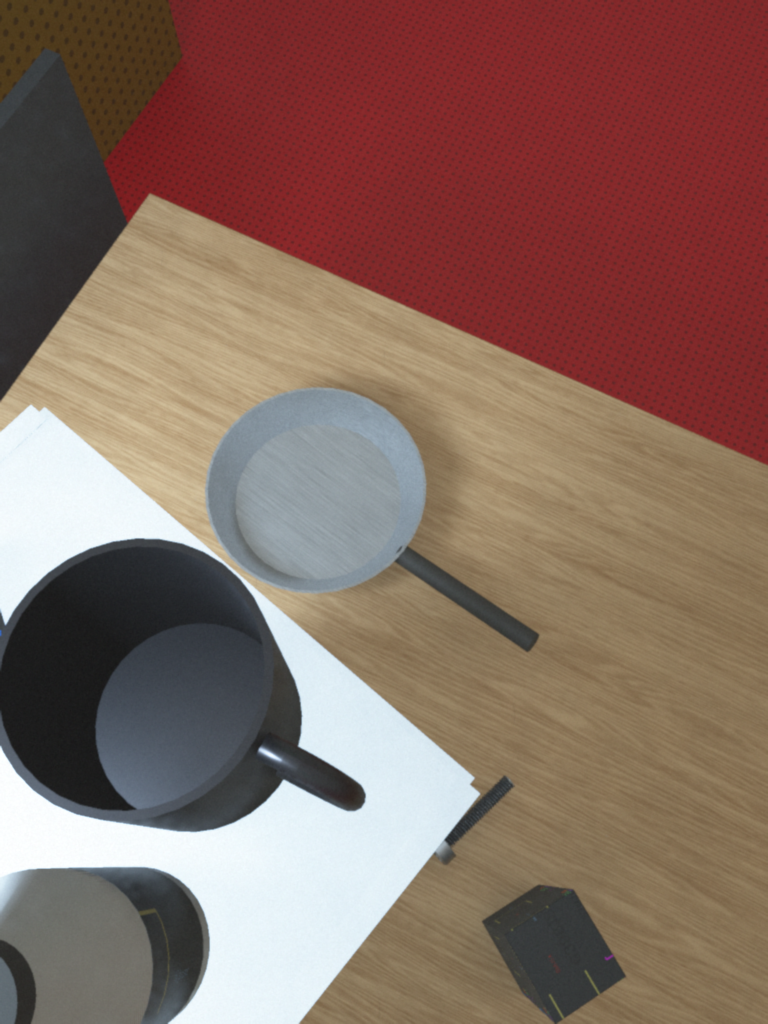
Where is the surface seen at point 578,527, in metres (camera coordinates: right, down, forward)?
(0.217, 0.017, 1.079)

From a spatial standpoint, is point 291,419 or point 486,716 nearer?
point 486,716

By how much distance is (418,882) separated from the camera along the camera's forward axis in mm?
953

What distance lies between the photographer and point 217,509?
105.2 centimetres

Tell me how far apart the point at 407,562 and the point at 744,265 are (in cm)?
131.7

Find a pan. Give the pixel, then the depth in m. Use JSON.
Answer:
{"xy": [328, 499], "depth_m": 1.086}

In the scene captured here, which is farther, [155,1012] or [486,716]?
[486,716]

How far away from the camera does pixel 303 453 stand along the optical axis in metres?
1.106

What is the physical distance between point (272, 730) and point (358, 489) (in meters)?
0.773

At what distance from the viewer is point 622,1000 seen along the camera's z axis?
3.010 feet

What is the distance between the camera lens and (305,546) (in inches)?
42.03

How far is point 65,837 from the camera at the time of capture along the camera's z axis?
1.299 ft

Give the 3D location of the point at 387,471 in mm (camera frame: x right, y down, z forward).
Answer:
(4, -46, 1098)

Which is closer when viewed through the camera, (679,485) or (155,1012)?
(155,1012)

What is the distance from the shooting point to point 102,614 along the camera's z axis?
1.201 ft

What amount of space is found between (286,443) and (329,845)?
752 millimetres

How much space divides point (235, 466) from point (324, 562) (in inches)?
5.89

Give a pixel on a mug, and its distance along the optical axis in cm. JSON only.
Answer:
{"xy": [153, 693], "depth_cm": 41.2}

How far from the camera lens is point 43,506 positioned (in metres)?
0.445
